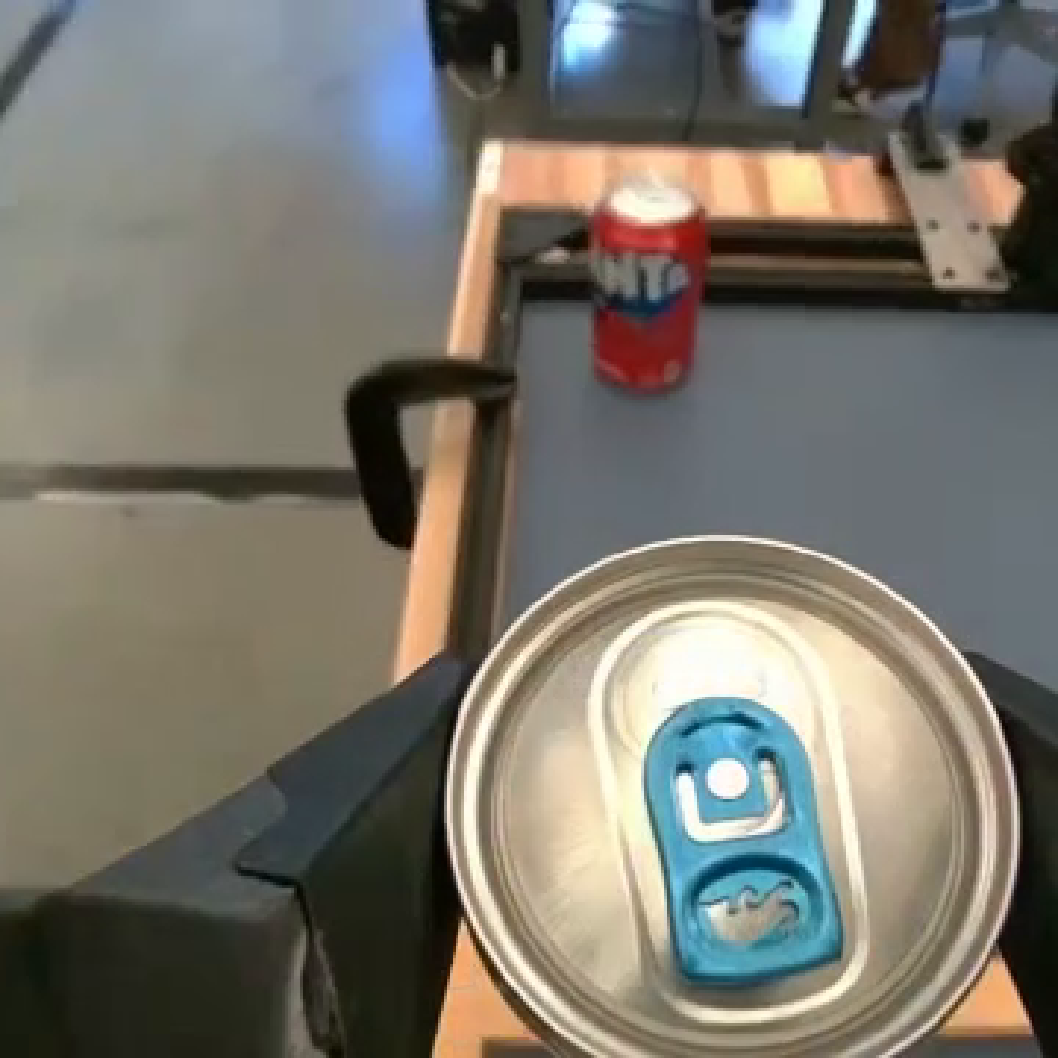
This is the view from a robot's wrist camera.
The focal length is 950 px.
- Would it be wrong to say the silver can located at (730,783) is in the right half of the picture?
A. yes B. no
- B.
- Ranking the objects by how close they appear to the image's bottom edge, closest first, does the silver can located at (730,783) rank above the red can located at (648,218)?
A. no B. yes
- B.
